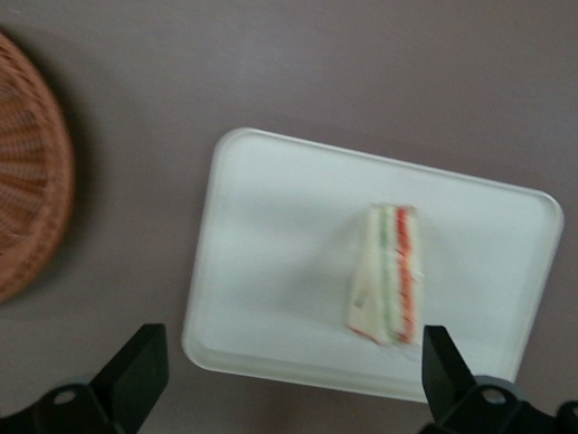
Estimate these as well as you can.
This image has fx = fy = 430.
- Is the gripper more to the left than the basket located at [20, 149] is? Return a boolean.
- false
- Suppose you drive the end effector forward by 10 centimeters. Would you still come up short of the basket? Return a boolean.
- true
